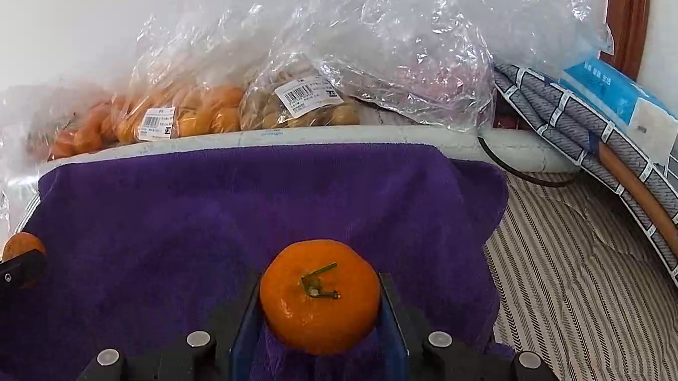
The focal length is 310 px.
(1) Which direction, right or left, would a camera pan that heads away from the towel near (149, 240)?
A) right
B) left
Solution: A
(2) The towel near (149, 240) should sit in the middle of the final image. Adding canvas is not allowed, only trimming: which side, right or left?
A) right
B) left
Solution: A
